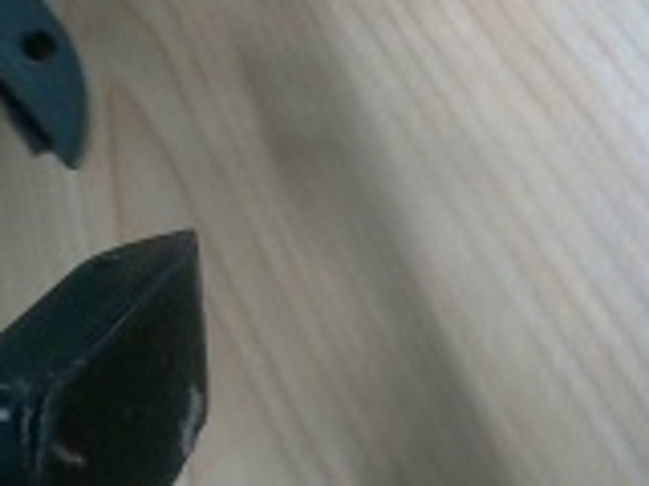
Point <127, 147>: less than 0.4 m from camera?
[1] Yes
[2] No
1
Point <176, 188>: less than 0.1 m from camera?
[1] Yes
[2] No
2
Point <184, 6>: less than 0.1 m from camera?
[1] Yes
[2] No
2
